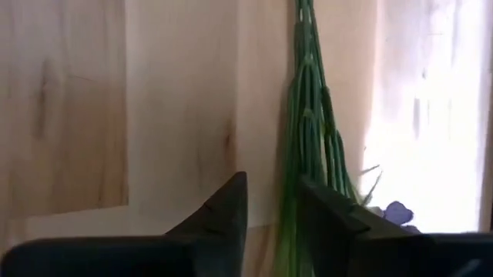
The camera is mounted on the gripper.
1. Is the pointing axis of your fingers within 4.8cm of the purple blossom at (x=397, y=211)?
No.
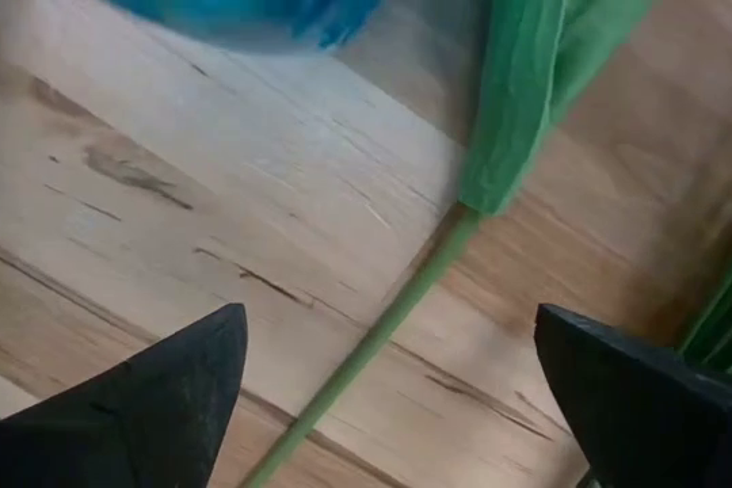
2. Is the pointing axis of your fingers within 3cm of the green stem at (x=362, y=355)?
Yes.
